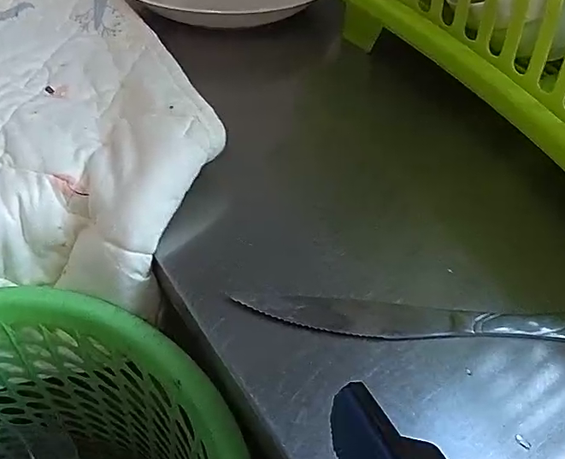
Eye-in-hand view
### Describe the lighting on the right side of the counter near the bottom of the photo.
Bright, with shiny reflections

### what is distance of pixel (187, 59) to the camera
37.1 centimetres

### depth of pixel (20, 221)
26.0 centimetres

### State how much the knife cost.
The photo can't show what the knife cost, so I can't tell.

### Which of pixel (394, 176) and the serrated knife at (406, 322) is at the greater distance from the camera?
pixel (394, 176)

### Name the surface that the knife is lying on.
A metal counter

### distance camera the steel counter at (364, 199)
29.4 centimetres

